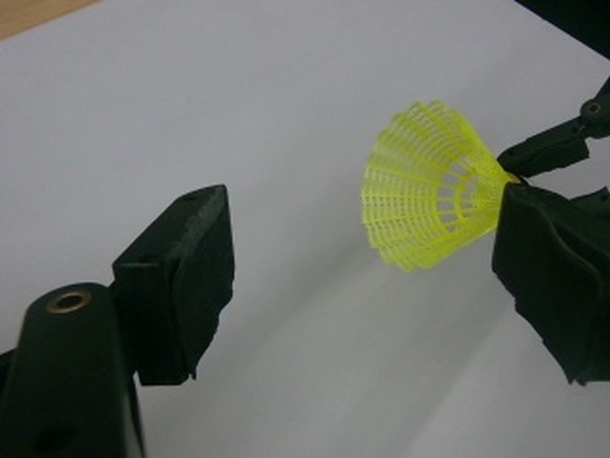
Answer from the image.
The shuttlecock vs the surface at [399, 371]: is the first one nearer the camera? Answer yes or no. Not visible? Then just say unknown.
yes
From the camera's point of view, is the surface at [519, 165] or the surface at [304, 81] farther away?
the surface at [304, 81]
